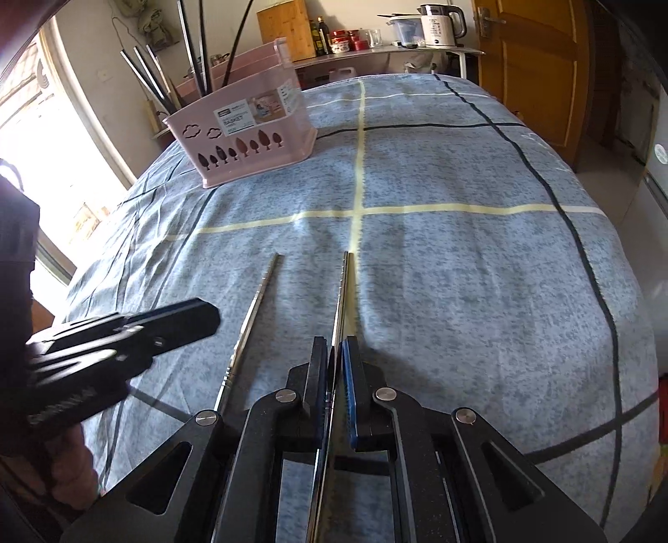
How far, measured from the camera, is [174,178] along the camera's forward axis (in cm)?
34.3

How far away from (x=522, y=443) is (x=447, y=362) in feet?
0.19

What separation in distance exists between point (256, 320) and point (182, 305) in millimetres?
46

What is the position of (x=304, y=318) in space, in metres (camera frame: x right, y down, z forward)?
(-0.015, 0.021, 0.141)

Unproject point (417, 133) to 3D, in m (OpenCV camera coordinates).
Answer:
(0.091, -0.157, 0.231)

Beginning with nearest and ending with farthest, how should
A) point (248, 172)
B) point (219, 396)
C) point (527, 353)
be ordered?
point (527, 353), point (219, 396), point (248, 172)

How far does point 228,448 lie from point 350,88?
1.772 feet

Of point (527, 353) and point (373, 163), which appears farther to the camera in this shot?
point (373, 163)

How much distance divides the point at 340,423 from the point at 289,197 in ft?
0.59

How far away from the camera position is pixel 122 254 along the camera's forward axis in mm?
257

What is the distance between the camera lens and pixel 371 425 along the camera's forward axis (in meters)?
0.07

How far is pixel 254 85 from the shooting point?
0.18 metres

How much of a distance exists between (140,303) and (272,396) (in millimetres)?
194

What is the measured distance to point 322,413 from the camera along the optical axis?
75 millimetres

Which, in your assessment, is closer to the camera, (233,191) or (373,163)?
(373,163)

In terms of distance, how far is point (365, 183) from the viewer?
0.20 meters

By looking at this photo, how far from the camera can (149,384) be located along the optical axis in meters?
0.14

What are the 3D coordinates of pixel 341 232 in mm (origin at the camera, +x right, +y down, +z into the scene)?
(6, -33, 171)

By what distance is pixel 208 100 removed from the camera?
187mm

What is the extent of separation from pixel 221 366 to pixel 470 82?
59.9 cm

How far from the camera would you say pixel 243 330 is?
0.15 m

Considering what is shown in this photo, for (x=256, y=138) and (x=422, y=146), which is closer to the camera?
(x=422, y=146)

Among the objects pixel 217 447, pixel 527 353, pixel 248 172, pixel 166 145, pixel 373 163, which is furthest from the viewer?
pixel 166 145
